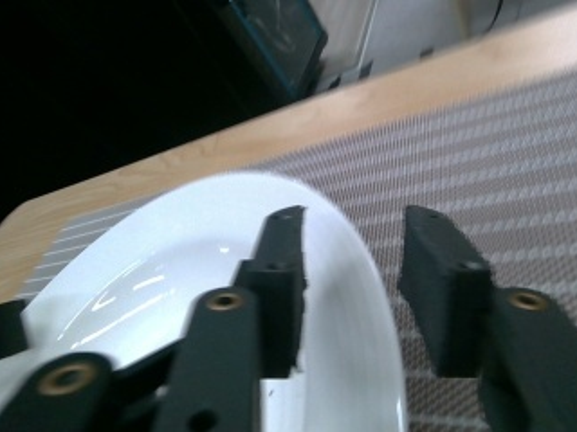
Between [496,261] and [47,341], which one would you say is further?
[47,341]

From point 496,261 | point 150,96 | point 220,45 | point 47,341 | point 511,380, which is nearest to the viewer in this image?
point 511,380

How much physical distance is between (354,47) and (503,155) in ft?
5.61

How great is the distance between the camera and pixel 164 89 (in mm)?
1295

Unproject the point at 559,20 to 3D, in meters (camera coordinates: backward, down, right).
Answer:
(-0.177, -0.094, 0.131)

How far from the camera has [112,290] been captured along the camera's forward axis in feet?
0.65

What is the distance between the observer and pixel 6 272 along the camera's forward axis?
37.3 cm

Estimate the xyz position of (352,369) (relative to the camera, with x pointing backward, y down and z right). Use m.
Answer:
(-0.094, 0.038, 0.016)

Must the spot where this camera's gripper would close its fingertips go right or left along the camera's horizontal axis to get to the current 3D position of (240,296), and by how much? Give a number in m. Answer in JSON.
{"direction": "left", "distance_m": 0.027}

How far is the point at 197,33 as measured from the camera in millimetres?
1188

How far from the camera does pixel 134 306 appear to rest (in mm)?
196

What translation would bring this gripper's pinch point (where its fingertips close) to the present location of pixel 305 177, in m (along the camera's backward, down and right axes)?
(-0.100, -0.027, -0.009)

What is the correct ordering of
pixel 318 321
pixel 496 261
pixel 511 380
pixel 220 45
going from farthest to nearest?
1. pixel 220 45
2. pixel 496 261
3. pixel 318 321
4. pixel 511 380

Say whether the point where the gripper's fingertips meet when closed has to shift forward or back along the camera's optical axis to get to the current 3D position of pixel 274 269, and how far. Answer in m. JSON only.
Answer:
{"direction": "back", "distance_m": 0.041}

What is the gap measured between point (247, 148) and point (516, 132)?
167mm

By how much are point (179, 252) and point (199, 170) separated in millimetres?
112

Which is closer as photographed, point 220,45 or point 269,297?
point 269,297

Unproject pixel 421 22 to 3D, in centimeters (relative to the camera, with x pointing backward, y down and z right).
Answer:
(-152.5, -77.8, 53.3)

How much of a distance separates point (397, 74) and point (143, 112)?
4.142ft

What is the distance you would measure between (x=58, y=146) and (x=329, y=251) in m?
1.30

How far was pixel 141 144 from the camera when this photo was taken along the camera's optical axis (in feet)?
4.55

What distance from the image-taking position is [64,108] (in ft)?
3.94

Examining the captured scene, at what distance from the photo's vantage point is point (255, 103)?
1.35 metres

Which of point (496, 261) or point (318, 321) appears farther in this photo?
point (496, 261)

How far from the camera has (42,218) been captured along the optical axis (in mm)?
413

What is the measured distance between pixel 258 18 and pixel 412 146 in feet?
4.69

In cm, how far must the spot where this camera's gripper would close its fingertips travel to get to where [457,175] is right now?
7.1
